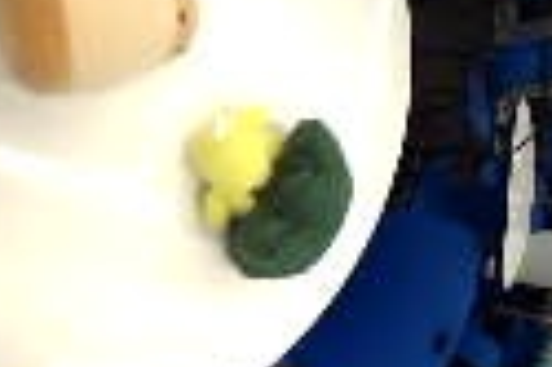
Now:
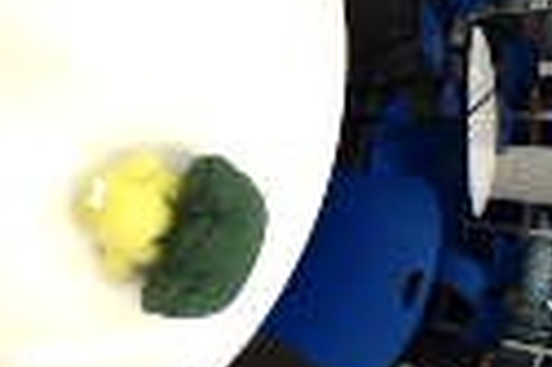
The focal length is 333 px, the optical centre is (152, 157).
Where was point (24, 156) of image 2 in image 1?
[173, 81]
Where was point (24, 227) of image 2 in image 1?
[157, 143]
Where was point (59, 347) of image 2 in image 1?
[153, 275]
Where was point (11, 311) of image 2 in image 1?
[123, 222]
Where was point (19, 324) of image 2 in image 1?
[126, 239]
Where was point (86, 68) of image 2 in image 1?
[230, 28]
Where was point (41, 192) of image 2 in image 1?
[179, 116]
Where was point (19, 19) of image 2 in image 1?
out of view
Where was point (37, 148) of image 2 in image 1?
[185, 77]
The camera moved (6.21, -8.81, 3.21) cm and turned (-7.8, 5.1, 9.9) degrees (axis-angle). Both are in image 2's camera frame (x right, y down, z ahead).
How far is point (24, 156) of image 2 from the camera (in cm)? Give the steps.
Match in image 1: (173, 81)
Lens distortion: small
Without the rotation = (173, 81) rotated by (7.8, -5.1, -9.9) degrees = (126, 32)
Parallax in y = 32 - 156 = -124 px
Pixels from centre = 32 - 157 = -125 px
Depth = (focal length × move down - pixels from centre × move ahead) / parallax = (333 × (-8.81) - (-125) × 3.21) / (-124) = (-2933.73 - (-401.25)) / (-124) = -2532.48 / (-124) = 20.4 cm
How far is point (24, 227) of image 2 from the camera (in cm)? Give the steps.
Match in image 1: (157, 143)
Lens distortion: too large to triangulate
Estimated depth ≈ 20.8 cm
